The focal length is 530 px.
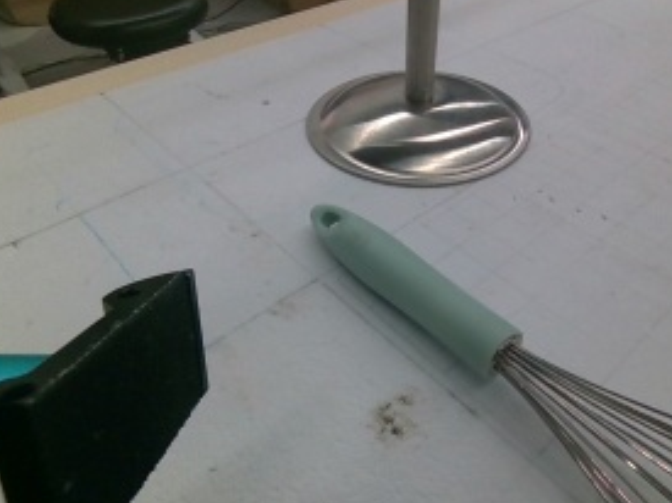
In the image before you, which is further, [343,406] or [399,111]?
[399,111]

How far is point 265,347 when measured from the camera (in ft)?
0.746

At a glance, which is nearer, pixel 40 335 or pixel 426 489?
pixel 426 489

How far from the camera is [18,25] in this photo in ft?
7.842

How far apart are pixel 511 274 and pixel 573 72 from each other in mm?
243

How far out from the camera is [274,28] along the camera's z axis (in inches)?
19.35

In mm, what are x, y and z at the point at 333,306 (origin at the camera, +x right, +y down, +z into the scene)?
(0, 25, 242)

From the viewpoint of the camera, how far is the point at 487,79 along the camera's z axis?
0.401 meters

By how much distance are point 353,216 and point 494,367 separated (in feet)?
0.334

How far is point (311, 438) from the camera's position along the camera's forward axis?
195 mm

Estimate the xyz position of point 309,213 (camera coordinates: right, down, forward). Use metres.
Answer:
(-0.013, -0.020, 0.291)

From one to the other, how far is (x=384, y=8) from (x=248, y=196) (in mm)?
311

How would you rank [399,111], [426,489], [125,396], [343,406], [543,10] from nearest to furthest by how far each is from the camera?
[125,396] → [426,489] → [343,406] → [399,111] → [543,10]

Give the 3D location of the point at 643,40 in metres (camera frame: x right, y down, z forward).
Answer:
(0.275, -0.190, 0.446)

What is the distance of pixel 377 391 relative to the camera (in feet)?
0.680

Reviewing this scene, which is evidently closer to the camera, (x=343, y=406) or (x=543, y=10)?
(x=343, y=406)

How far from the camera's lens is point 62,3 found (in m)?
1.184

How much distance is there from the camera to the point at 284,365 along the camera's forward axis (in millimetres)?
220

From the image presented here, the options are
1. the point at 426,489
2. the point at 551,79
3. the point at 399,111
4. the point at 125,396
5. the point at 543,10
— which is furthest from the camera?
the point at 543,10

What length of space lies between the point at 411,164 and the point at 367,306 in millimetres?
109

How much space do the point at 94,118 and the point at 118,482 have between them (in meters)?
0.357

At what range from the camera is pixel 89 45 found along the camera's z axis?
3.725ft

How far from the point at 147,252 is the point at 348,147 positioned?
130mm
